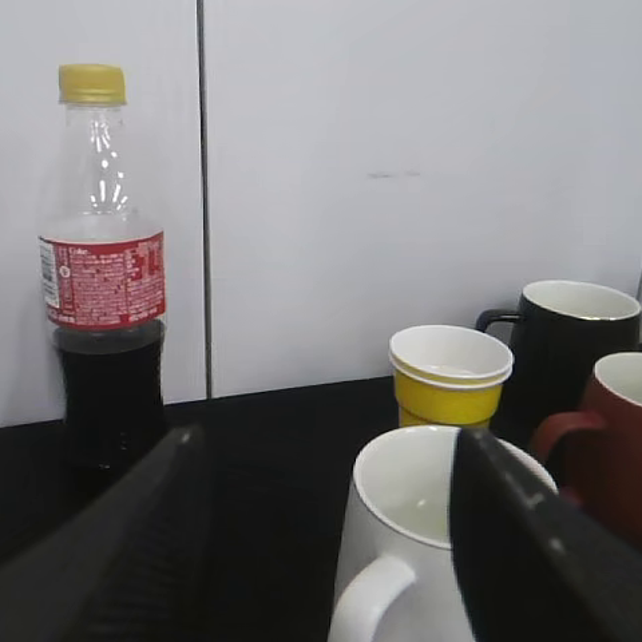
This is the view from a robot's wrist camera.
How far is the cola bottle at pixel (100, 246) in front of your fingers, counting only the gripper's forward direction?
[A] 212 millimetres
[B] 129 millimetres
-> A
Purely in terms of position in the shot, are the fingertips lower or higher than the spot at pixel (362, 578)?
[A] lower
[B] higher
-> B
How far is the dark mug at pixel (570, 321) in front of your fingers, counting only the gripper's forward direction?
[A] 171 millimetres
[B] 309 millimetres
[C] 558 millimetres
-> B
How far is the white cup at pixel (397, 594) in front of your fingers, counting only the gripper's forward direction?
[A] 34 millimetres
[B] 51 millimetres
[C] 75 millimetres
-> C
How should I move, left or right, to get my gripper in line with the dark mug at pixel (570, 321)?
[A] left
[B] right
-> B
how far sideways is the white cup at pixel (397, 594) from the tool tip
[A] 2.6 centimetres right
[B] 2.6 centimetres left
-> A
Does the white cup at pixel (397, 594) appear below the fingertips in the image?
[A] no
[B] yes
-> B
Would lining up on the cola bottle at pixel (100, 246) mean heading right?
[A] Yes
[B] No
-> B
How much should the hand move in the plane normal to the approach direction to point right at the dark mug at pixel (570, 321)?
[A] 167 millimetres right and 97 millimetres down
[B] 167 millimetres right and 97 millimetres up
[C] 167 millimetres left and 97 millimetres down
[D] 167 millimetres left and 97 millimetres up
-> A
